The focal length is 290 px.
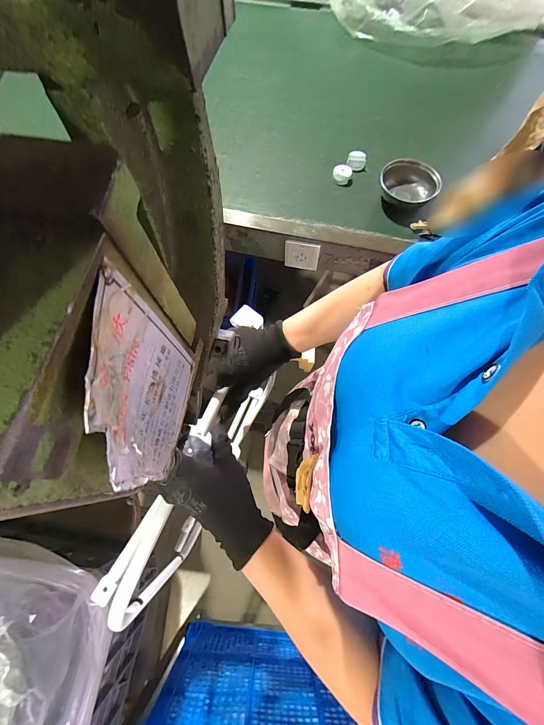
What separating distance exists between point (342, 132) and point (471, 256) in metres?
0.835

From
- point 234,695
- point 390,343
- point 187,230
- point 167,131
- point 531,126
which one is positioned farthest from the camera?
point 234,695

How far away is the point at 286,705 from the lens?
29.71 inches

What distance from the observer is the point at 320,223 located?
732 mm

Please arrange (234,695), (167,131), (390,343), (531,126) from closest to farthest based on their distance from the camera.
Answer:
(167,131)
(390,343)
(531,126)
(234,695)

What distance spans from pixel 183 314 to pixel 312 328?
0.841 feet

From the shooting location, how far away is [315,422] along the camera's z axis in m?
0.301

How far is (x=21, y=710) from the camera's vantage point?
0.281m

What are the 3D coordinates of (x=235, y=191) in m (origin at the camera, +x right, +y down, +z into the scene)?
(-0.100, -0.466, 0.789)

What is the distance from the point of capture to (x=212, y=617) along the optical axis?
1.213 meters

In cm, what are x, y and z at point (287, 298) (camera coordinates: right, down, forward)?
(9.2, -38.4, 172.7)

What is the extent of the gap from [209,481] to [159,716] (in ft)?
2.713

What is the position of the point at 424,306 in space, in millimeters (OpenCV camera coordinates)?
(117, -43, 223)

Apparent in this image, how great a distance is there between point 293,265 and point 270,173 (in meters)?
0.282

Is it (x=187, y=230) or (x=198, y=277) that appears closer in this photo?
(x=187, y=230)

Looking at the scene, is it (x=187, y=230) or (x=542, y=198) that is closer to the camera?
(x=187, y=230)

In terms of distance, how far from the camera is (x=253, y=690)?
798mm

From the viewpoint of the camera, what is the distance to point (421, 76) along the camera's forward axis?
85.8cm

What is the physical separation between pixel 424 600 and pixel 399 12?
1.461 metres

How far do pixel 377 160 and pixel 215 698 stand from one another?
1.546 meters

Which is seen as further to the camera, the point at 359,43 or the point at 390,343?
the point at 359,43

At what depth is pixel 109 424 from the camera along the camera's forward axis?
91mm

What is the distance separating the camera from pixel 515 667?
0.133m
